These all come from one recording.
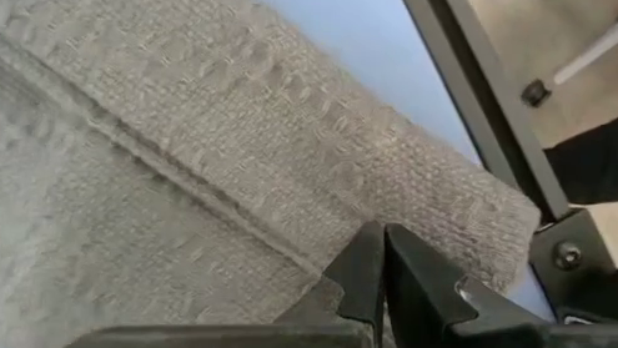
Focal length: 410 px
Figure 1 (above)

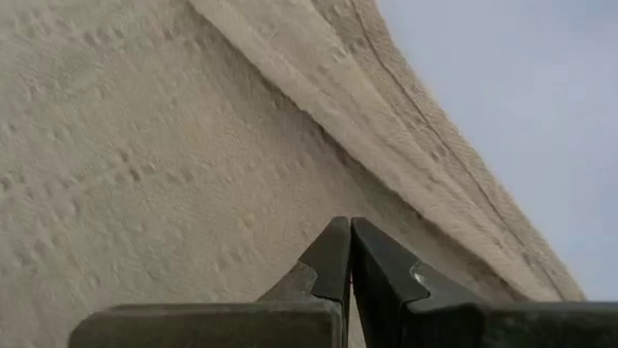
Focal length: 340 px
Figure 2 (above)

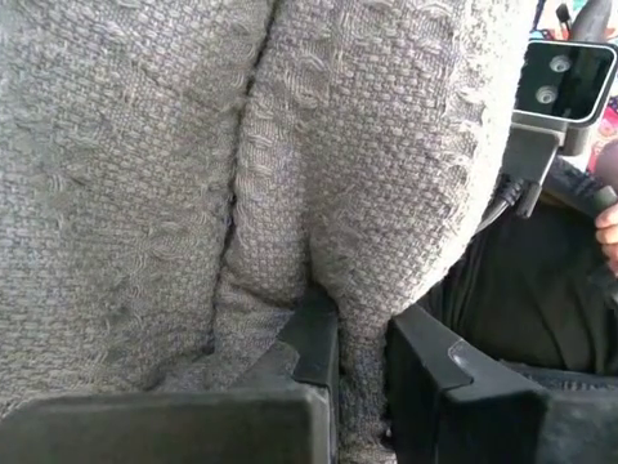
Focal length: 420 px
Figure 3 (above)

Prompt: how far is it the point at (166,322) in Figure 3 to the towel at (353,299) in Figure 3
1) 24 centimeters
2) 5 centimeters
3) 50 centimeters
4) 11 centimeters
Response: 2

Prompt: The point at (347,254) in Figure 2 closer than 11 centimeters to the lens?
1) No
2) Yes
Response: 2

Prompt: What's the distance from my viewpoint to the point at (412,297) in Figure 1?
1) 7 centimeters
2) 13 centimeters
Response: 1

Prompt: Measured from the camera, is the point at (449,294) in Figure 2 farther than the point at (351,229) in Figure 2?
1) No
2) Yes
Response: 1

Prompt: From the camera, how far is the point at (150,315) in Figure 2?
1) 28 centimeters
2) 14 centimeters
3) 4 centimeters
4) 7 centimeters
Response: 3

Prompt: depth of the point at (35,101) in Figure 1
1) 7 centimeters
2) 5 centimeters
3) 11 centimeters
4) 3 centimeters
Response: 3

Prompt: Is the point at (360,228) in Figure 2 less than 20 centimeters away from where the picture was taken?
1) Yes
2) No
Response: 1

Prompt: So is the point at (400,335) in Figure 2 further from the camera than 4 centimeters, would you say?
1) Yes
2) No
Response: 1

